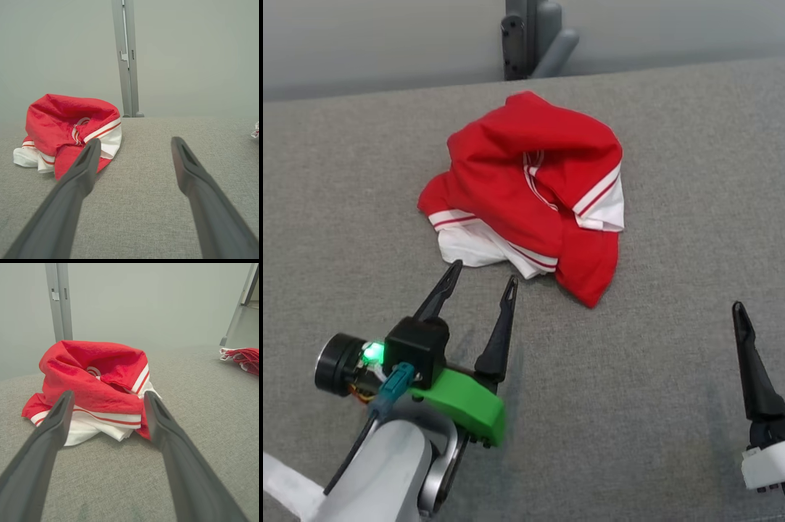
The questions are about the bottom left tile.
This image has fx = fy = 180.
- straight-line distance point (x=196, y=338) to the garment at (x=93, y=382) (m): 0.960
- point (x=78, y=441) depth (m): 0.208
- nearer the camera, point (x=100, y=294) or the garment at (x=93, y=382): garment at (x=93, y=382)
- deeper object, point (x=172, y=308) vs point (x=37, y=486): point (x=172, y=308)
- farther object (point (x=29, y=288) | point (x=196, y=338)): point (x=196, y=338)
- camera depth of point (x=137, y=413) (m): 0.199
